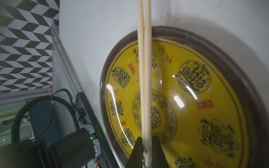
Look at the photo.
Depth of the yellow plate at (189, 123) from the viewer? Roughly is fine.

7 centimetres.

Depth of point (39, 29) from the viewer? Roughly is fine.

25 centimetres.

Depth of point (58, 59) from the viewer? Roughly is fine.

28 centimetres.

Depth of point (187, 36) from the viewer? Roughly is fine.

6 centimetres.

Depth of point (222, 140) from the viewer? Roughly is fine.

6 centimetres.

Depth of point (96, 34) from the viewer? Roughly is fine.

15 centimetres.

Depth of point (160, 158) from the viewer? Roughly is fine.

6 centimetres.

